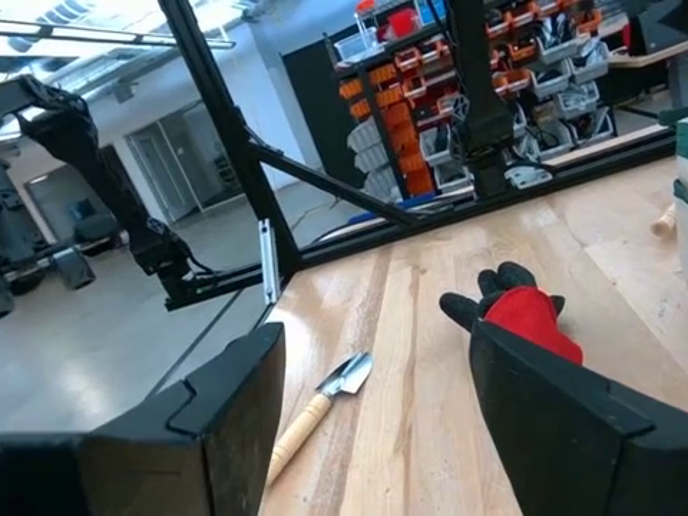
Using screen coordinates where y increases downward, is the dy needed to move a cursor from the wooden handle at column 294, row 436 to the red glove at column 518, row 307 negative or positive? negative
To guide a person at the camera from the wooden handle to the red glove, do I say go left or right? right
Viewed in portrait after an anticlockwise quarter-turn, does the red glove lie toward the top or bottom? top
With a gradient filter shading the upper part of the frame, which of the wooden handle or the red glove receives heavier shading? the red glove
